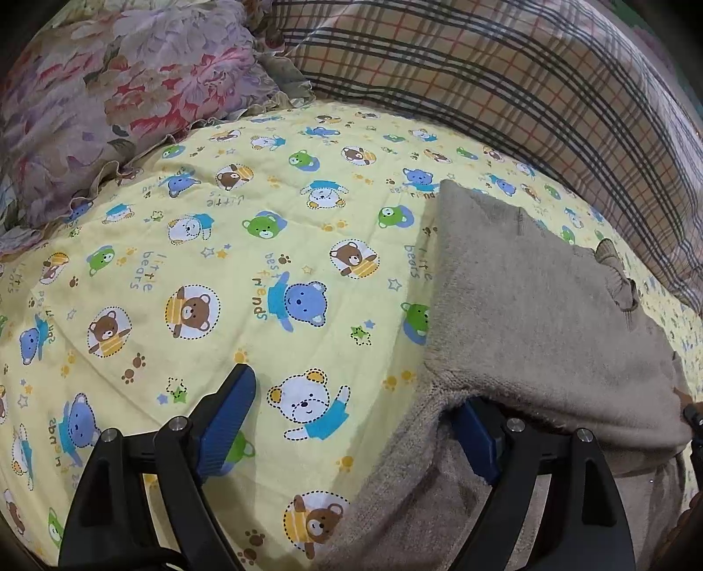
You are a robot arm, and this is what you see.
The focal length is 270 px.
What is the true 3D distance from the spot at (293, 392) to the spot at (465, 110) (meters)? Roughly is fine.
0.38 meters

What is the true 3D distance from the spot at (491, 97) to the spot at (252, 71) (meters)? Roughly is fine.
0.31 meters

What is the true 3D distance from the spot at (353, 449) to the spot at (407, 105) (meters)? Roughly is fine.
0.38 meters

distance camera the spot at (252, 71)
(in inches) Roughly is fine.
10 inches

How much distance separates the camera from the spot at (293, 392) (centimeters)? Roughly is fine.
11 centimeters

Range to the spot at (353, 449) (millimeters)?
100 millimeters

